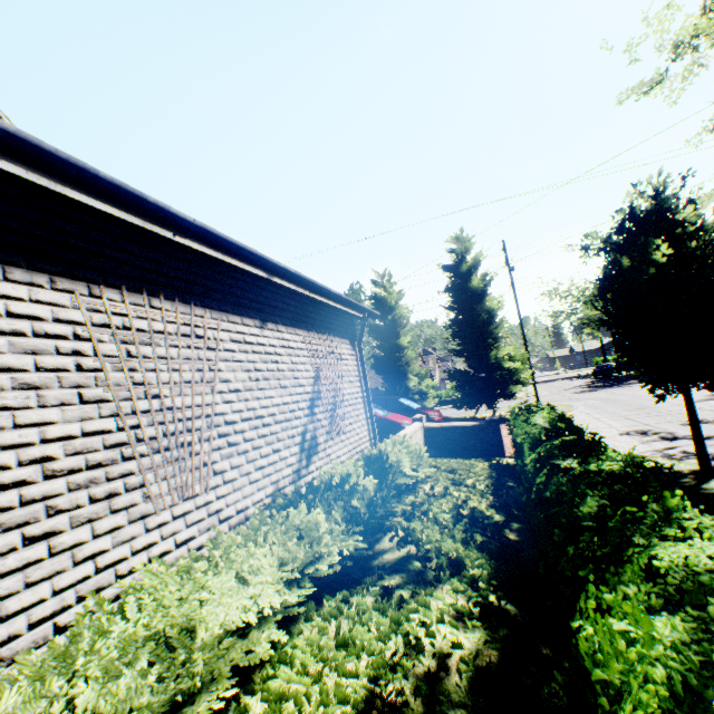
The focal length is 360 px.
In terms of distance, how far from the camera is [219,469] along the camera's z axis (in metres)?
3.62

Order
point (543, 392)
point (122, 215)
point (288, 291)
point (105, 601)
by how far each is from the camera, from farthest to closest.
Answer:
1. point (543, 392)
2. point (288, 291)
3. point (122, 215)
4. point (105, 601)

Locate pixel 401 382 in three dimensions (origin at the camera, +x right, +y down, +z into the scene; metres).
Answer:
(3.01, 1.72, 24.42)

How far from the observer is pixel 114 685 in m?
1.84

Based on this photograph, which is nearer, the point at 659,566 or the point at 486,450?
the point at 659,566

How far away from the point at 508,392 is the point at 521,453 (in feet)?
53.1

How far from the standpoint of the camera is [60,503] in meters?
2.32

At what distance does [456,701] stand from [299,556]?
61.4 inches

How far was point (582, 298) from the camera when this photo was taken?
66.5 metres

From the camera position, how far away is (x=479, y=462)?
10836 millimetres

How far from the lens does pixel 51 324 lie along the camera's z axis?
97.1 inches

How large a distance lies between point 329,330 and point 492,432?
774cm

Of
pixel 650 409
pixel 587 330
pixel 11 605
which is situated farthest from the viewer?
pixel 650 409

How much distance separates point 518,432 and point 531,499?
350 centimetres

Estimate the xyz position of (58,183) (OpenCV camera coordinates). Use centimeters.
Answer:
(-203, -118, 243)

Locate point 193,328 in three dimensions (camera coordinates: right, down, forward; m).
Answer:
(-1.66, -0.29, 3.62)

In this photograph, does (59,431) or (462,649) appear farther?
(462,649)

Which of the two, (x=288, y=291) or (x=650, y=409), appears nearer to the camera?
(x=288, y=291)

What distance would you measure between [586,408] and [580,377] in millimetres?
36912

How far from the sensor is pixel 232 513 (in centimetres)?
367

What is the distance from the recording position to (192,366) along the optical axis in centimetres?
352

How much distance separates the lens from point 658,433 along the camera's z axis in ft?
39.5

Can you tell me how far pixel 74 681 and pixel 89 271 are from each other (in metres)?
2.57
